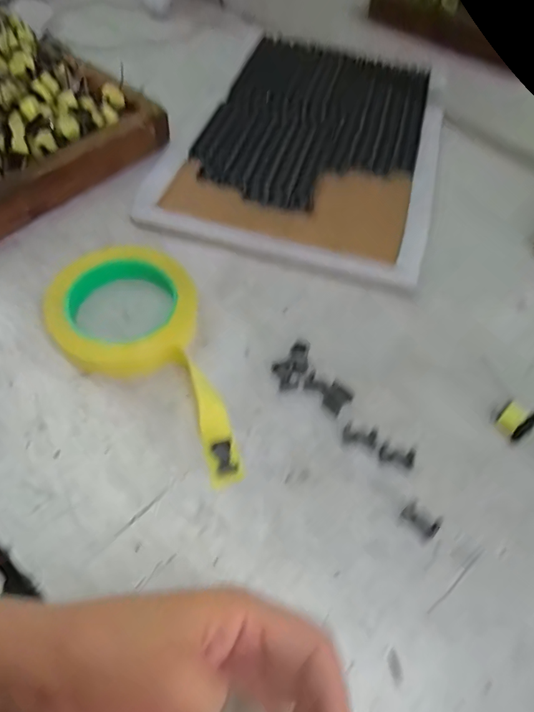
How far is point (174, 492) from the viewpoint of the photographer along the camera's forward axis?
0.30 meters

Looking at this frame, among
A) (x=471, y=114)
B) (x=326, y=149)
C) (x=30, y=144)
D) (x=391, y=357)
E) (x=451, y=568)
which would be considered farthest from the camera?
(x=471, y=114)

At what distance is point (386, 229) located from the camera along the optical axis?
17.27 inches

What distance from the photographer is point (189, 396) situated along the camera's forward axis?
0.33 metres

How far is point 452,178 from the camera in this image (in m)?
0.47

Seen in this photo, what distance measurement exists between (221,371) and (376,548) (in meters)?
0.16

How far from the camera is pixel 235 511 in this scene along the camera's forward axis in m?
0.30

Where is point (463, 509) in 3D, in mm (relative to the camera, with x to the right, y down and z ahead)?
(128, 100, 308)

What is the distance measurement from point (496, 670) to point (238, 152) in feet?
1.50

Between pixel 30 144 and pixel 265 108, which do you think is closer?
pixel 30 144

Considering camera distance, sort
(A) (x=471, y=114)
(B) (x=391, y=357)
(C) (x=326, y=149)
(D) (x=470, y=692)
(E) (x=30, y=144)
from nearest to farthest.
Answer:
(D) (x=470, y=692)
(B) (x=391, y=357)
(E) (x=30, y=144)
(C) (x=326, y=149)
(A) (x=471, y=114)

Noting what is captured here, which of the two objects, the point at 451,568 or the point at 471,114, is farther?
the point at 471,114

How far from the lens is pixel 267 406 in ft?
1.12

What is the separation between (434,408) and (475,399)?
0.03 meters

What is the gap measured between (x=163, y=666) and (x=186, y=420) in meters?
0.17

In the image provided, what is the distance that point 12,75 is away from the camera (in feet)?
1.38

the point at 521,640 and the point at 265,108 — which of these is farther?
the point at 265,108

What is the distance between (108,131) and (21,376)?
23.8cm

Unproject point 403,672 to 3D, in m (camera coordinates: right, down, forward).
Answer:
(0.074, 0.173, 0.258)

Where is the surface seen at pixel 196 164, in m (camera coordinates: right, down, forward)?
(-0.069, -0.188, 0.464)

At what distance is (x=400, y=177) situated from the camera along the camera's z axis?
477 mm

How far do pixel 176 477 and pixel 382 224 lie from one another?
293 millimetres

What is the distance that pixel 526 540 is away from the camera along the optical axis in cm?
30.1
